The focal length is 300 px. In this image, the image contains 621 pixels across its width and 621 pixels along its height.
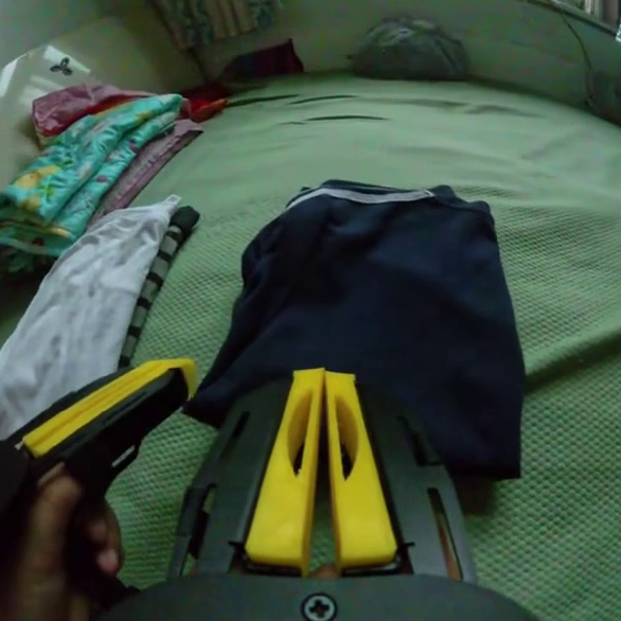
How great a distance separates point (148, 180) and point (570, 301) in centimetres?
81.9

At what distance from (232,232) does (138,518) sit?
1.122 feet

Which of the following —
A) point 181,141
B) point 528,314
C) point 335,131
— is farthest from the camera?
point 181,141

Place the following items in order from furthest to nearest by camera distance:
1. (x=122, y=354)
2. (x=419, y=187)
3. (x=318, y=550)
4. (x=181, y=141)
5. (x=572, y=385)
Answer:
1. (x=181, y=141)
2. (x=419, y=187)
3. (x=122, y=354)
4. (x=572, y=385)
5. (x=318, y=550)

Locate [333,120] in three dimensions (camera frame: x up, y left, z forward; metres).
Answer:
(0.434, -0.044, 0.618)

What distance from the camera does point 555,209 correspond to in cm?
31.3

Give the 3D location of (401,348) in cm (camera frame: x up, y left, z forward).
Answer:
(-2.8, -7.2, 22.6)

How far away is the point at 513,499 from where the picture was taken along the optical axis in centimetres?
15.3

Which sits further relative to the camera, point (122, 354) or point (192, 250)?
point (192, 250)

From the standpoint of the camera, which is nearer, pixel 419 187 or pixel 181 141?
pixel 419 187

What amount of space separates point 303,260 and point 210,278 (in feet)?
0.452

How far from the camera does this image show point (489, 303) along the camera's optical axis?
22.3cm

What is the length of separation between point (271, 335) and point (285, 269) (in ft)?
0.189

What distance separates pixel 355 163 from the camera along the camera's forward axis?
1.465 feet

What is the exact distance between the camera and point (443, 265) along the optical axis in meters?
0.255

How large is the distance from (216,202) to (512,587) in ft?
1.888

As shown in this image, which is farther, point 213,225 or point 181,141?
point 181,141

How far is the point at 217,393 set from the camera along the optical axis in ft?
0.634

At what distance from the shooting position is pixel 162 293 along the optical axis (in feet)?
1.115

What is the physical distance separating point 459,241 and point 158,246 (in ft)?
1.094

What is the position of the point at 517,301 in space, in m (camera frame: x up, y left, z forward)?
(0.019, -0.199, 0.248)

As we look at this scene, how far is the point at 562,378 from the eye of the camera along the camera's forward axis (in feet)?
0.630

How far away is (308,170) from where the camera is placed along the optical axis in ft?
1.505
